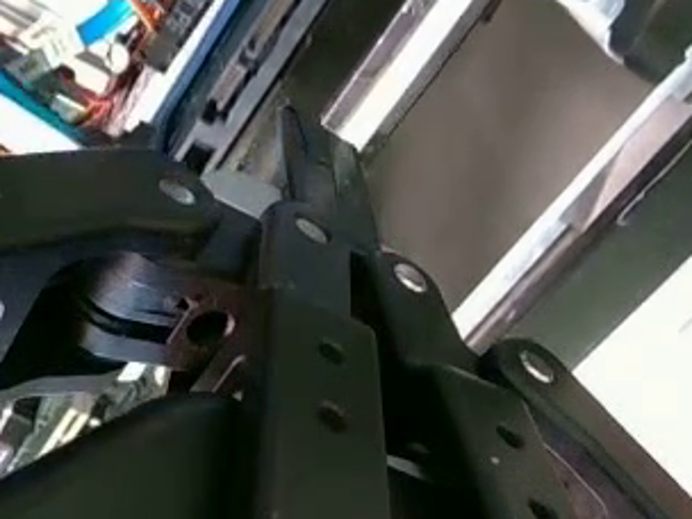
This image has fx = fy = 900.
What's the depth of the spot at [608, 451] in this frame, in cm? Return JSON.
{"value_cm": 11.2}
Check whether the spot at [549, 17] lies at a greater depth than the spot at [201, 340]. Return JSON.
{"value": true}
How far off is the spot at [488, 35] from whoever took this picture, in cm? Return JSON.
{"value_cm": 30.6}
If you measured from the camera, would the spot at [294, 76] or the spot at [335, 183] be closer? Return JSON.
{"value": "spot at [335, 183]"}
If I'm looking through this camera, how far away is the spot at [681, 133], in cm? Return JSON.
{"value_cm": 17.2}
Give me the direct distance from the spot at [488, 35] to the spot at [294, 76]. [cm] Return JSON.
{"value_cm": 14.4}
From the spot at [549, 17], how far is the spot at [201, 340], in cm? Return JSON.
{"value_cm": 19.1}
